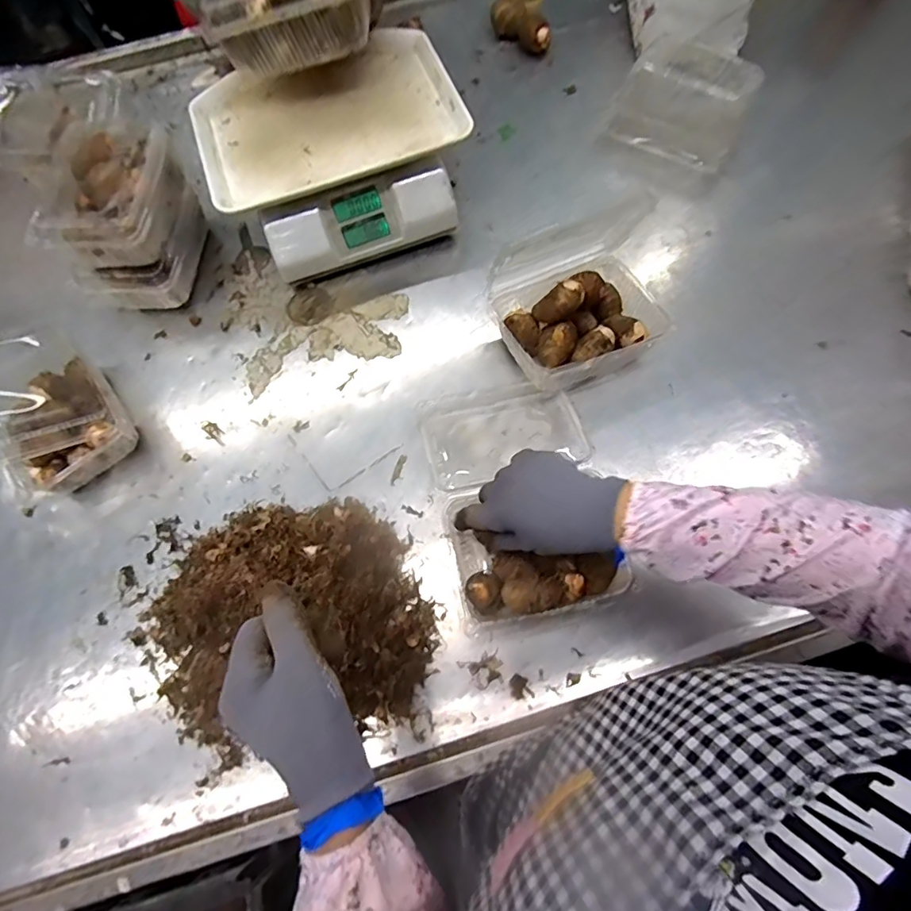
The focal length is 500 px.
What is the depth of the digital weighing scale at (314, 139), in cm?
63.0
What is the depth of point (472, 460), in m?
0.484
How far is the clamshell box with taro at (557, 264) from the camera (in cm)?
53.9
